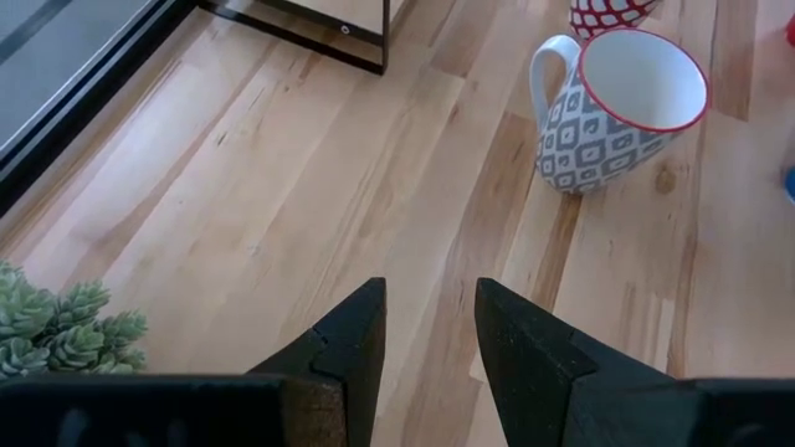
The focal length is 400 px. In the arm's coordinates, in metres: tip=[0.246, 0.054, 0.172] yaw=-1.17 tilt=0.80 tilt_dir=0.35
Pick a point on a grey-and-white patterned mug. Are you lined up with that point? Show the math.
Grey-and-white patterned mug: pixel (634, 94)
Where the gripper would land if lowered straight down: (402, 370)
Gap right in the picture ~ 0.164 m
Gap up in the picture ~ 0.182 m
Picture right, in the arm's axes = (cos(yaw), sin(yaw)) = (cos(-1.17), sin(-1.17)) = (0.390, -0.921)
Picture up, in the arm's axes = (-sin(yaw), cos(yaw)) = (0.921, 0.390)
Move = gap right * picture right + gap up * picture up = 0.164 * (0.390, -0.921) + 0.182 * (0.921, 0.390) = (0.232, -0.080) m
Target = tip + move = (0.246, 0.054) + (0.232, -0.080) = (0.478, -0.026) m
Distance to move = sqrt(0.232**2 + (-0.080)**2) = 0.245 m
Lined up (within 0.02 m)? 0.245 >= 0.02, so no
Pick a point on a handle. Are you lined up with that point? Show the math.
Handle: pixel (562, 45)
Where the gripper would land if lowered straight down: (402, 370)
Gap right in the picture ~ 0.104 m
Gap up in the picture ~ 0.201 m
Picture right, in the arm's axes = (cos(yaw), sin(yaw)) = (cos(-1.17), sin(-1.17)) = (0.390, -0.921)
Picture up, in the arm's axes = (-sin(yaw), cos(yaw)) = (0.921, 0.390)
Move = gap right * picture right + gap up * picture up = 0.104 * (0.390, -0.921) + 0.201 * (0.921, 0.390) = (0.226, -0.017) m
Target = tip + move = (0.246, 0.054) + (0.226, -0.017) = (0.472, 0.037) m
Distance to move = sqrt(0.226**2 + (-0.017)**2) = 0.227 m
Lined up (within 0.02 m)? 0.227 >= 0.02, so no
